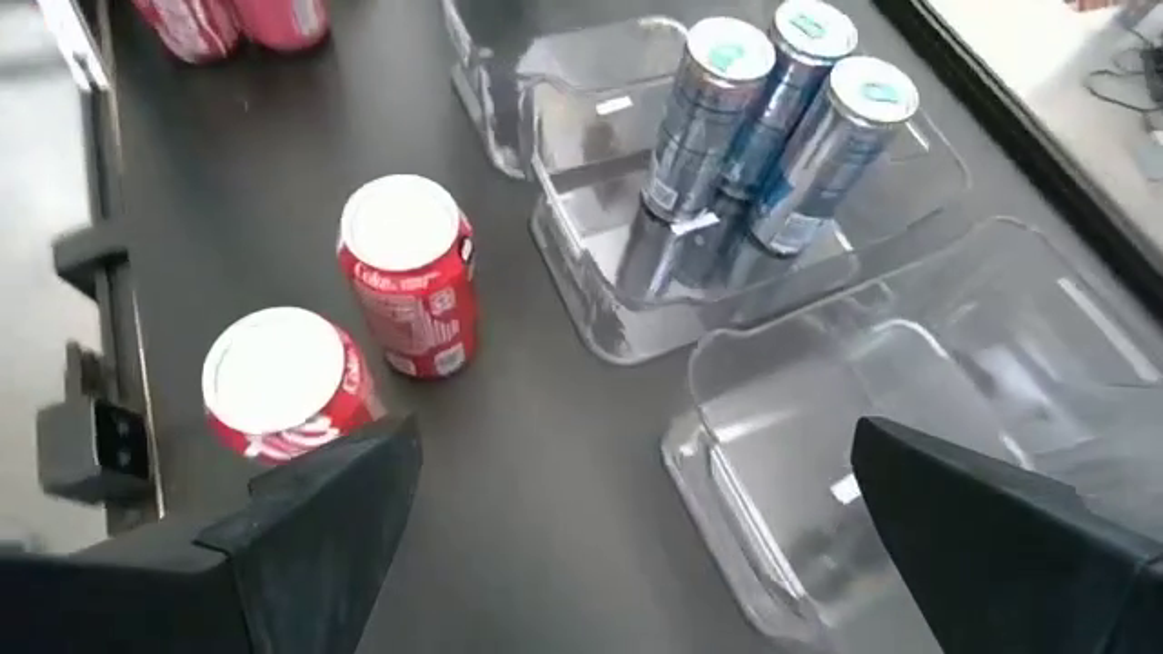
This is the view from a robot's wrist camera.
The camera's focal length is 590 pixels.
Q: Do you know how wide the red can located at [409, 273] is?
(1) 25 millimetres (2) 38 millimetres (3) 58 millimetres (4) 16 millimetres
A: 3
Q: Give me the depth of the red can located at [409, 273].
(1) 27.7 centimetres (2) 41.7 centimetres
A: 1
